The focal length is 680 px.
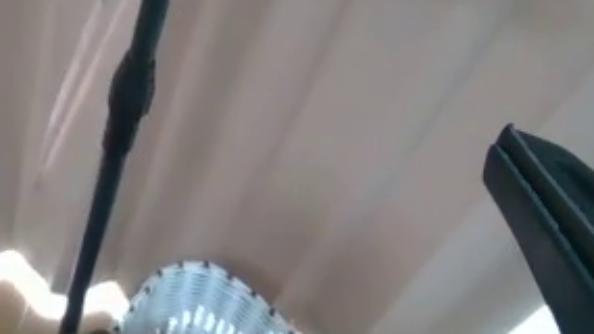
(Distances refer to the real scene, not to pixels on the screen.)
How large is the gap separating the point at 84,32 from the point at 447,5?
43.3cm

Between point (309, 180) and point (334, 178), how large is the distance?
1.49 inches

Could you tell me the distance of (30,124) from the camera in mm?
902

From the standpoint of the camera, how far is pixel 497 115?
2.932 ft

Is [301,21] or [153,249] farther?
[153,249]

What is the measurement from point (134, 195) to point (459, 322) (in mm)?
564

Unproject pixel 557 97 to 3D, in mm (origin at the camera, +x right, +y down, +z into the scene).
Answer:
(303, -82, 855)

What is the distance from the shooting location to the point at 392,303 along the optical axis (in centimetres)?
115.8

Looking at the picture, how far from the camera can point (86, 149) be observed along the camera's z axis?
0.950 m

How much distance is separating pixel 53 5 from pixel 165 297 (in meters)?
0.376

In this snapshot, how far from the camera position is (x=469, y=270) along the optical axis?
107.3cm

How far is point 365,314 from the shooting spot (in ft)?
3.899

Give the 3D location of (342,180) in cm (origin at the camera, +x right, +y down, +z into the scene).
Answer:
(6.5, 2.1, 104.1)

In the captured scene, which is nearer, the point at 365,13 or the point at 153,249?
the point at 365,13

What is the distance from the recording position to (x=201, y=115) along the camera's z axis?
93.7 centimetres

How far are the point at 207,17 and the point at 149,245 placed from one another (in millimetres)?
472

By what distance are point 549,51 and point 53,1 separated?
0.575 meters

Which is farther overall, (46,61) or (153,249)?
(153,249)

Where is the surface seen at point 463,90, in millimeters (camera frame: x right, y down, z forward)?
(205, -95, 895)

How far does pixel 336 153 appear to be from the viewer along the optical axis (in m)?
1.007

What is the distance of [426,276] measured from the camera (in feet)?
3.618
